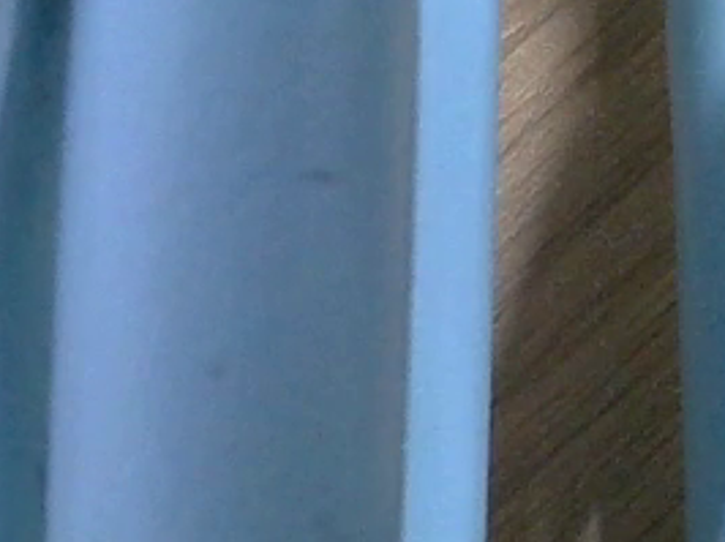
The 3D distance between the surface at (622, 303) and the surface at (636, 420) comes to 1 cm.
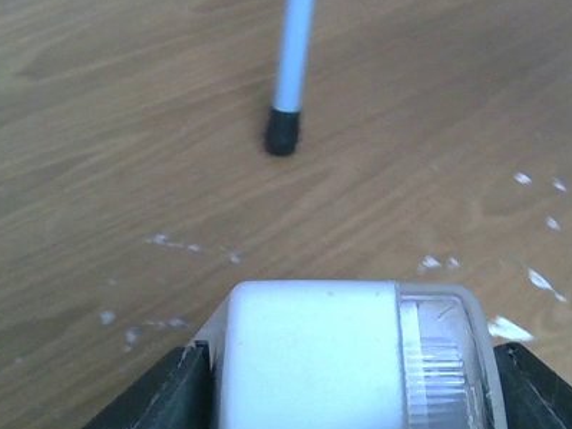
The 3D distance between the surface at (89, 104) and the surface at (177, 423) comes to 28 cm.
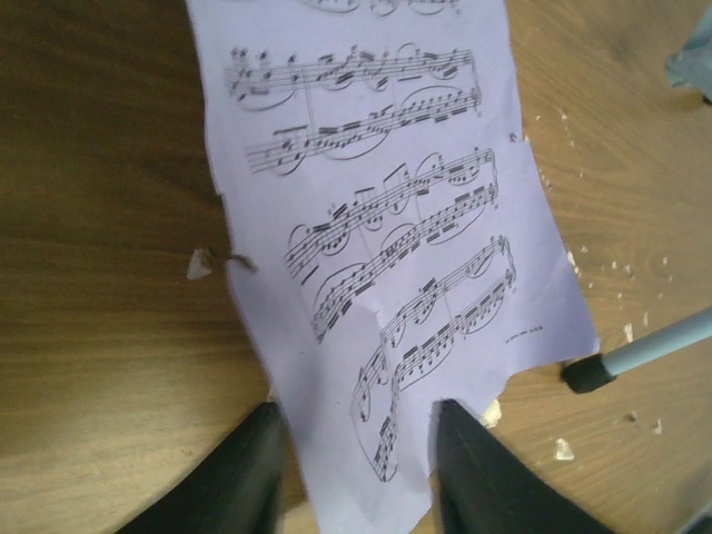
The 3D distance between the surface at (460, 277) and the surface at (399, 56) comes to 10 cm.
